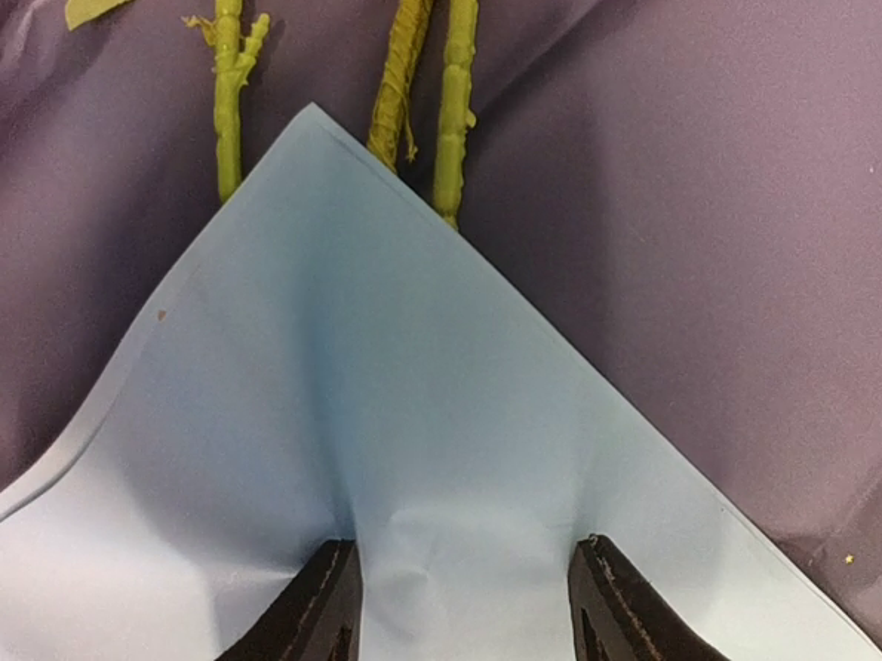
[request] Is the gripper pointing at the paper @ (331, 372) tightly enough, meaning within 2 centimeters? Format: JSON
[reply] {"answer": false}
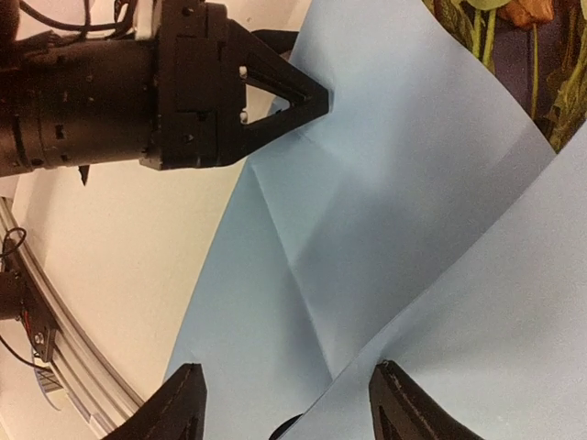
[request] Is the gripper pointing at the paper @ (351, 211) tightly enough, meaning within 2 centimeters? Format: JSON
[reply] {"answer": false}
